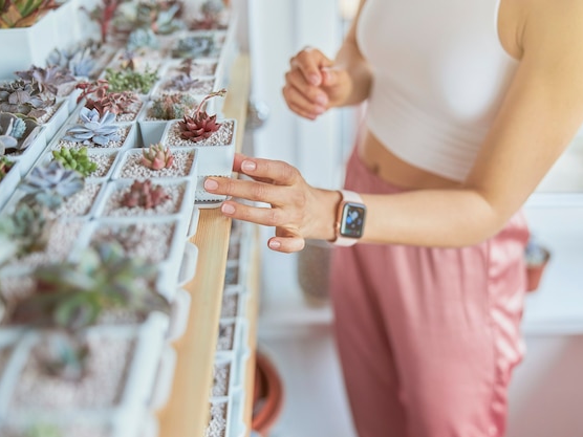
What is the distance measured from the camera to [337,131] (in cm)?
134

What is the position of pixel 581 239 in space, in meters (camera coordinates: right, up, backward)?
(0.65, -0.05, -1.43)

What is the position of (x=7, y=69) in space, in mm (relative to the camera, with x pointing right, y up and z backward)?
(-321, 169, -728)

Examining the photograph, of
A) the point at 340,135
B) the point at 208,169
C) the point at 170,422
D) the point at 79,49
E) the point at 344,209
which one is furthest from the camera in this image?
the point at 340,135

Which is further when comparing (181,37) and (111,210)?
(181,37)

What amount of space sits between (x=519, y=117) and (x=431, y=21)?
0.19 metres

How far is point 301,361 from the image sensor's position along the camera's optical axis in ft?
4.56

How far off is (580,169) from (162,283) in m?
1.25

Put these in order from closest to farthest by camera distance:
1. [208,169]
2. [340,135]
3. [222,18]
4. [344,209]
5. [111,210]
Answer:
[111,210] < [208,169] < [344,209] < [222,18] < [340,135]

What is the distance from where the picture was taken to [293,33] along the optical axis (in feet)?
3.93

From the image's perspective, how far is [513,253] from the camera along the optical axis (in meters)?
0.95

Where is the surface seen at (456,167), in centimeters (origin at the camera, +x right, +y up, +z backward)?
(22, 7, -85)

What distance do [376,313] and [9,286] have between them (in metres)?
0.73

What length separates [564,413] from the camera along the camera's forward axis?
133 centimetres

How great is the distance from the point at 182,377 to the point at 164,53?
54 centimetres

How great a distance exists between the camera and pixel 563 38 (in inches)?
25.5

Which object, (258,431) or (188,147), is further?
(258,431)

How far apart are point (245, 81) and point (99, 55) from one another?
218mm

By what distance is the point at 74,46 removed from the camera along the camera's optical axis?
844 millimetres

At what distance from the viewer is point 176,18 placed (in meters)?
0.99

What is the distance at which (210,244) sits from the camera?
0.55 metres

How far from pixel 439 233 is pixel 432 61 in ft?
0.71

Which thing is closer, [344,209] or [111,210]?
[111,210]
